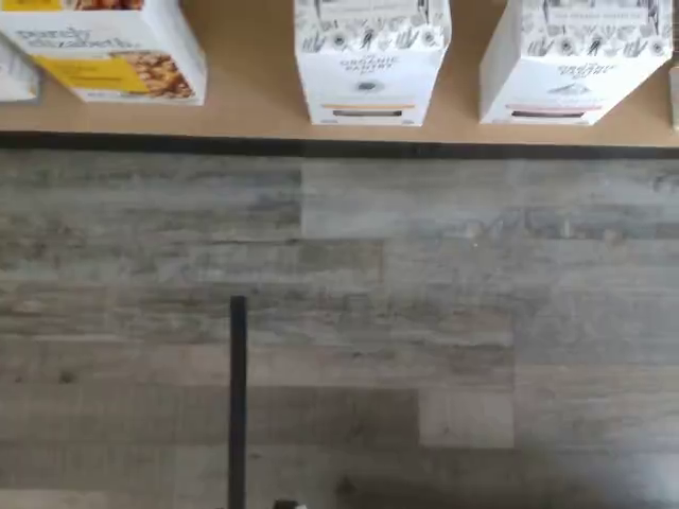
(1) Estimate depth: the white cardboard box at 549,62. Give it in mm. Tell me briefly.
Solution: I'd estimate 516 mm.
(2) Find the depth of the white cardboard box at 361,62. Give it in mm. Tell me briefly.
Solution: Roughly 528 mm.
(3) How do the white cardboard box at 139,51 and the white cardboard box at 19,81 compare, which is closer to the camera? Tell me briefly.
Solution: The white cardboard box at 139,51 is closer to the camera.
